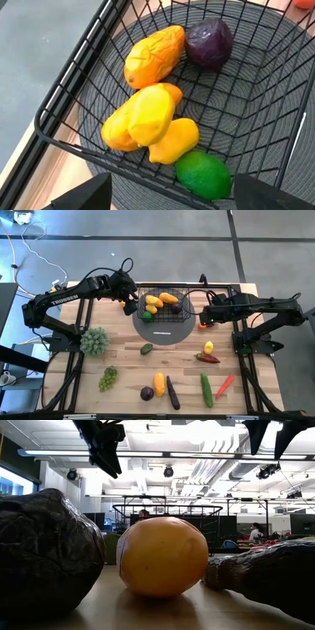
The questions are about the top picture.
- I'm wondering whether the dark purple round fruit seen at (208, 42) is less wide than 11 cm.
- yes
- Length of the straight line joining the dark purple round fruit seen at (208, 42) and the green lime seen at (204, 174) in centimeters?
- 16.9 cm
